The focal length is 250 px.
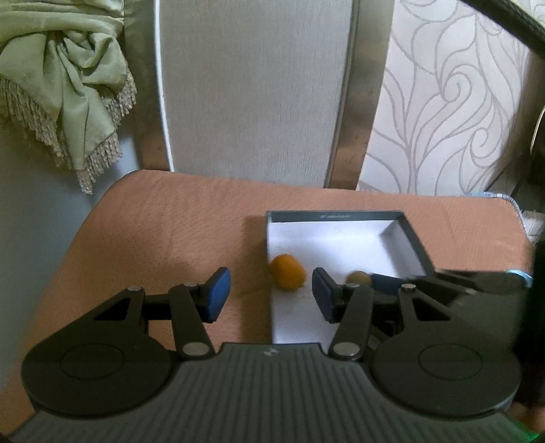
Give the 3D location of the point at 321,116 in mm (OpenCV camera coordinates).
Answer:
(75, -151, 369)

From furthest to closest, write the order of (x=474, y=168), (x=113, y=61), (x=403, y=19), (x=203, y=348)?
(x=474, y=168) > (x=403, y=19) > (x=113, y=61) > (x=203, y=348)

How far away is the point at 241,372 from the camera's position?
5.0 cm

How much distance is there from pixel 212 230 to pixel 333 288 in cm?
22.2

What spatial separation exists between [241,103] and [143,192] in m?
0.203

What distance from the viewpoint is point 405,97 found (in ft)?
1.266

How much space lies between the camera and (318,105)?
0.358 metres

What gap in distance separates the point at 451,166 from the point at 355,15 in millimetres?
400

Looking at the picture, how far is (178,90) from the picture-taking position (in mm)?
342

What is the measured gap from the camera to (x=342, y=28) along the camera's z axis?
0.277 m

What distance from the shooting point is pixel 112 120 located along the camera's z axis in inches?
12.90

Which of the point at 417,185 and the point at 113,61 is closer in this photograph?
the point at 113,61

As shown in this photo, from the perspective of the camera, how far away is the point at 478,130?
404 millimetres

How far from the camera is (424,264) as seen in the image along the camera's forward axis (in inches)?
9.32

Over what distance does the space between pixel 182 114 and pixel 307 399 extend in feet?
1.345

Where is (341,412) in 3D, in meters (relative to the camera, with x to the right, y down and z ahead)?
(0.014, 0.040, 0.038)

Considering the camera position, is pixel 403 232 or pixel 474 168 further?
pixel 474 168

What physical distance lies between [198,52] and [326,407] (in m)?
0.397

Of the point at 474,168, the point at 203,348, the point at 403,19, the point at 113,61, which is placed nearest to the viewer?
the point at 203,348

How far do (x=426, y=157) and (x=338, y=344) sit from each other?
1.738ft

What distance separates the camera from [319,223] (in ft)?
0.951

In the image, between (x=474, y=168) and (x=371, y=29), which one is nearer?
(x=371, y=29)

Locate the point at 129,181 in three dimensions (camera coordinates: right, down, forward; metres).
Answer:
(-0.240, -0.054, 0.381)
